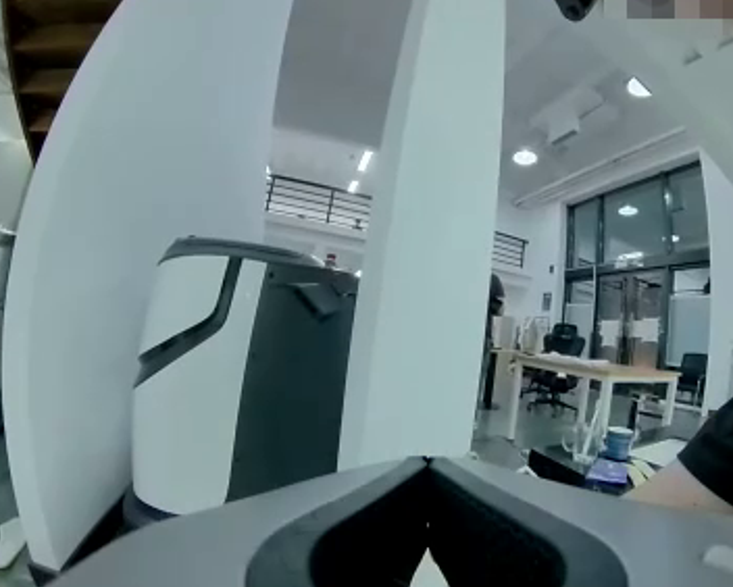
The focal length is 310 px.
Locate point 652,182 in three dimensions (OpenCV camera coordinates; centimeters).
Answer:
(528.9, -221.6, 426.3)

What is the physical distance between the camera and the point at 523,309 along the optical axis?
642.1 centimetres

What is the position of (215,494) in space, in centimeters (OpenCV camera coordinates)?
(-44.5, 55.6, 77.3)

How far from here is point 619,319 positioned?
466.3cm

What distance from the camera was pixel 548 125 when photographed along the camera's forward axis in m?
4.80

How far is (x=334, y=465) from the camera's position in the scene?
876mm

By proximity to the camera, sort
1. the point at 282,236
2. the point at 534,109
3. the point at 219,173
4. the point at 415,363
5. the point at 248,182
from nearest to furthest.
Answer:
the point at 415,363, the point at 219,173, the point at 248,182, the point at 534,109, the point at 282,236

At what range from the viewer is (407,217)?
0.51 m

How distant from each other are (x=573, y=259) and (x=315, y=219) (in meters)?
5.53

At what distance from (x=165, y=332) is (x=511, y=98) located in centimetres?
588.0

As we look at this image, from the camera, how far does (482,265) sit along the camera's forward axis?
1.755 feet

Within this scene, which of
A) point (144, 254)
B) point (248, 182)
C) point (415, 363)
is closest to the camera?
point (415, 363)

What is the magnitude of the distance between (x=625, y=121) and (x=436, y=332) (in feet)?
20.95

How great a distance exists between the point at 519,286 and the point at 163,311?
7.05 m

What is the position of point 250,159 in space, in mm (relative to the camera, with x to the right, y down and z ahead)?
(-1044, -1182, 2666)

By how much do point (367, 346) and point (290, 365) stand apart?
16.73 inches

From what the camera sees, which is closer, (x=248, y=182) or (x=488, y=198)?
(x=488, y=198)

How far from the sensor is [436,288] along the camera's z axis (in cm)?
51.3

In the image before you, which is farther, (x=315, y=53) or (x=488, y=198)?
(x=315, y=53)

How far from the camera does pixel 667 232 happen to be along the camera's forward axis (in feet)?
12.93

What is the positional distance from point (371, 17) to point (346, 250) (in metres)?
4.03

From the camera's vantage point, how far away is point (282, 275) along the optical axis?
891 mm

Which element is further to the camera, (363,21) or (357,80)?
(357,80)
